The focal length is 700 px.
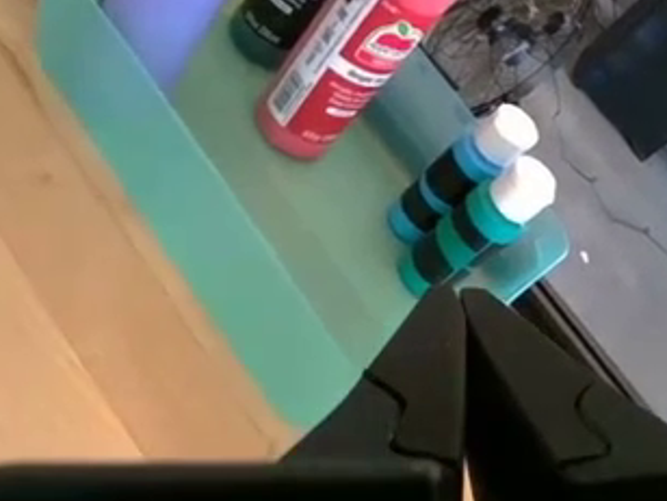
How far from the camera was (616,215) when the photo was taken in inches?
90.23

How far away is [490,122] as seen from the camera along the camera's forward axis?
35.6cm

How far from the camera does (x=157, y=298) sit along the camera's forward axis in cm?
31.7

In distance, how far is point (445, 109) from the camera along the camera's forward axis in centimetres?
41.8

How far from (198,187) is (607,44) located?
2673 mm

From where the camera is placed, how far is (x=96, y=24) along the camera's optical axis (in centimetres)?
29.5

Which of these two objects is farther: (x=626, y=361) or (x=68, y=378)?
(x=626, y=361)

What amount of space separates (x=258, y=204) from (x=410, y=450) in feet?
1.047

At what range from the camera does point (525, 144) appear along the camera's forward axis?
353mm

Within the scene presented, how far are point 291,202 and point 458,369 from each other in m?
0.314

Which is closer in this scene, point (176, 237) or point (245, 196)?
point (176, 237)

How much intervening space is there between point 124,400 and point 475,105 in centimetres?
163.6

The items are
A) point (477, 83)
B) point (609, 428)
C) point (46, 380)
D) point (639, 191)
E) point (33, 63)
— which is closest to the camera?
point (609, 428)

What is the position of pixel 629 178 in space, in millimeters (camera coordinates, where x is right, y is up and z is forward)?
(1089, 262, 2483)

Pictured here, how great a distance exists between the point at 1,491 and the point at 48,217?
29.4cm

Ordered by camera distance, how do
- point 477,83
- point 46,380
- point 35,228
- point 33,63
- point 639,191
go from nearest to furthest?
point 46,380 → point 35,228 → point 33,63 → point 477,83 → point 639,191

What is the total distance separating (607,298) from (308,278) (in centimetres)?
184.7

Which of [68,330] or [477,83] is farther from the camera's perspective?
[477,83]

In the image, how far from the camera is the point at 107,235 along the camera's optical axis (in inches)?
12.59

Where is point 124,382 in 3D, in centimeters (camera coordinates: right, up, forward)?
(-8.2, -5.2, 29.1)

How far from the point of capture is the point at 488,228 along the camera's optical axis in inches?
13.85

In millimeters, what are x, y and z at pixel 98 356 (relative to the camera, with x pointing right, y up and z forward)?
(-92, -41, 291)

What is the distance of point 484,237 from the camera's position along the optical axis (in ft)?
1.169
